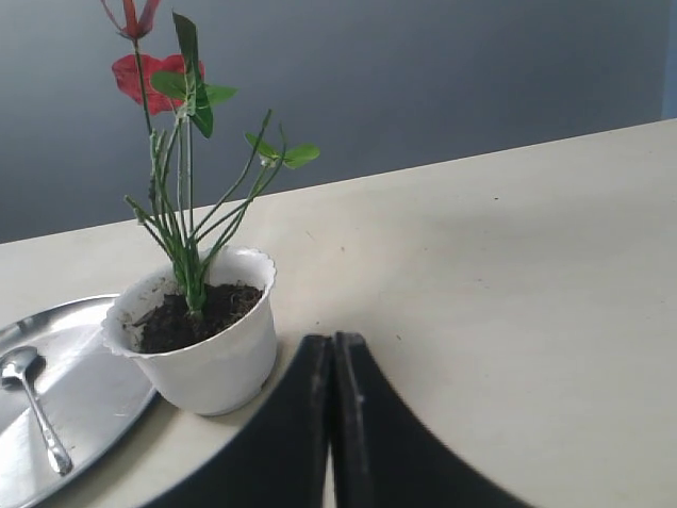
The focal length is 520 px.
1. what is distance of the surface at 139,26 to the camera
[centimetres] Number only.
37.9
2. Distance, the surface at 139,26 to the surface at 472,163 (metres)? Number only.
0.418
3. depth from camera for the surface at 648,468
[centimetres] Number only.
29.0
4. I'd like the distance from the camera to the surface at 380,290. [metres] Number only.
0.476
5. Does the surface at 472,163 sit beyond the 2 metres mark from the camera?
Nope
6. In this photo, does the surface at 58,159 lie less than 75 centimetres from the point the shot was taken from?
Nope
